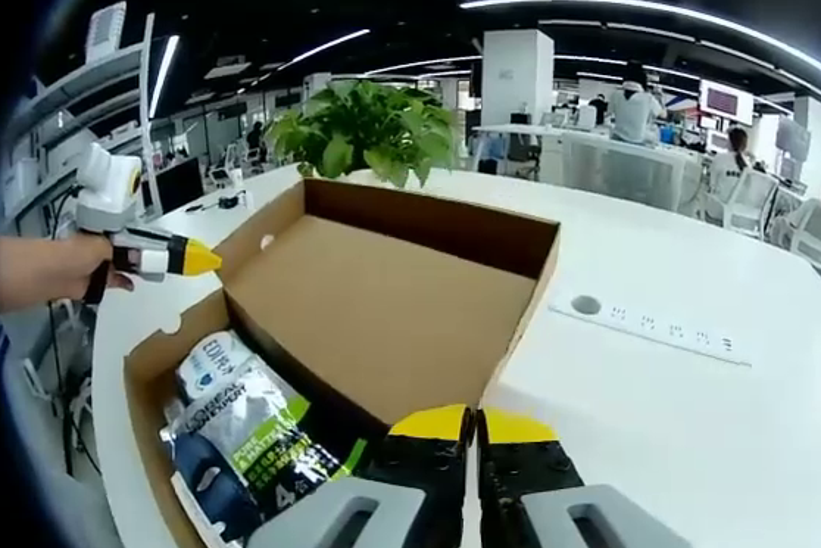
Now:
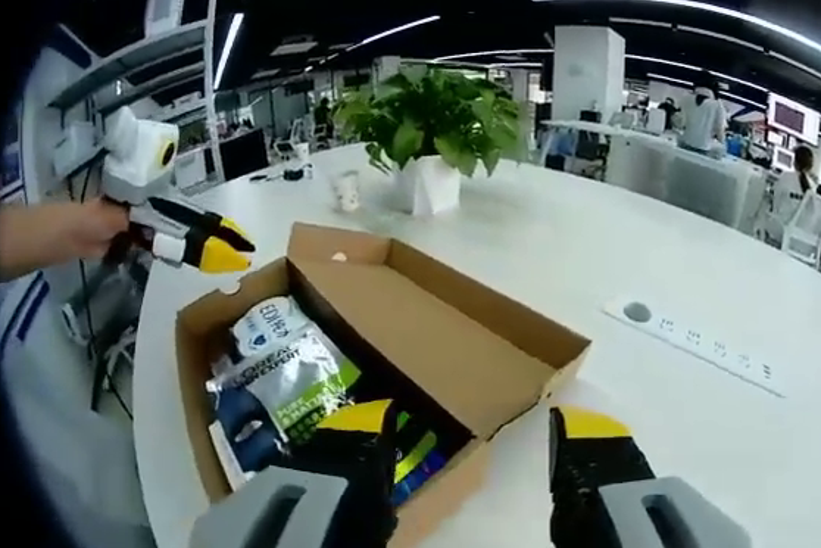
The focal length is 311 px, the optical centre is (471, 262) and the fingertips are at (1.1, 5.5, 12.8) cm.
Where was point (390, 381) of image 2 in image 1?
[338, 409]
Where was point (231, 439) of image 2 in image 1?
[194, 490]
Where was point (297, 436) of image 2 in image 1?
[256, 479]
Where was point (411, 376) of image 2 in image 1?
[359, 401]
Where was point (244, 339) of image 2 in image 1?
[191, 380]
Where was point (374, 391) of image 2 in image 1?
[326, 420]
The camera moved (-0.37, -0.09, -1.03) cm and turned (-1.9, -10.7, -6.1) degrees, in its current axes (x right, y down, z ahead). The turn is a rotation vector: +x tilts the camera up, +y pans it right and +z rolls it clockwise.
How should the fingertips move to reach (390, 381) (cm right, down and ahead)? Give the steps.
Match in image 1: (338, 409)
Lens distortion: too large to triangulate
Depth by eye ≈ 19.5 cm
Right of the camera ≈ -5.5 cm
Down from the camera ≈ 8.1 cm
From the fingertips = (right, down, depth) - fingertips = (-5.5, 8.1, 19.5) - (1.1, 5.5, 12.8) = (-6.6, 2.6, 6.7) cm
Would closing now pinch that exact spot? no
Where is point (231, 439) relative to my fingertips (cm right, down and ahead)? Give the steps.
Match in image 1: (194, 490)
Lens distortion: too large to triangulate
Depth by eye ≈ 13.6 cm
Right of the camera ≈ -16.1 cm
Down from the camera ≈ 11.9 cm
From the fingertips = (right, down, depth) - fingertips = (-16.1, 11.9, 13.6) - (1.1, 5.5, 12.8) = (-17.2, 6.4, 0.8) cm
Would closing now pinch that exact spot? no
